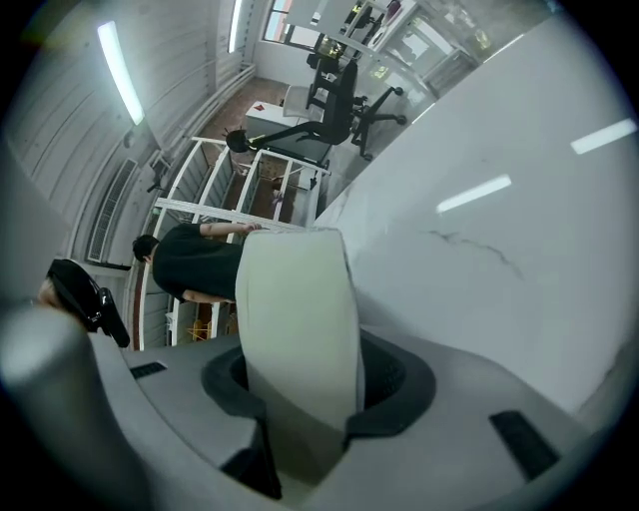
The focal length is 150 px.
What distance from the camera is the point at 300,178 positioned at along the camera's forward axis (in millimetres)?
2436

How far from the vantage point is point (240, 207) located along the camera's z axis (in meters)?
1.511

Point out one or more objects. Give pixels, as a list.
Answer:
- pale page block (301, 330)

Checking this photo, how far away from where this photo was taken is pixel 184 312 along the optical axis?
50.18 inches

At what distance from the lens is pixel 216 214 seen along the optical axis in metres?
1.380

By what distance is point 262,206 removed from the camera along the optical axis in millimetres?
2212

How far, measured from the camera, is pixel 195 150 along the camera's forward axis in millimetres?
1352
